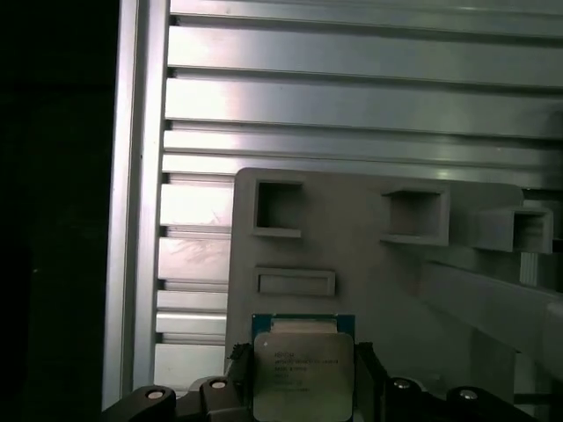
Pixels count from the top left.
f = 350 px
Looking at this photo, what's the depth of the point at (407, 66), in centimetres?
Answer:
26.4 centimetres
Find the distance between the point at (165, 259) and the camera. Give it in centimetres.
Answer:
25.9 centimetres
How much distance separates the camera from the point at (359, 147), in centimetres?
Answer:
26.3 centimetres
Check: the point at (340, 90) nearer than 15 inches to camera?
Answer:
yes
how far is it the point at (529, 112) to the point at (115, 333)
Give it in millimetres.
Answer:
356 millimetres
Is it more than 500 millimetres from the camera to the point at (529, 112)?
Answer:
no
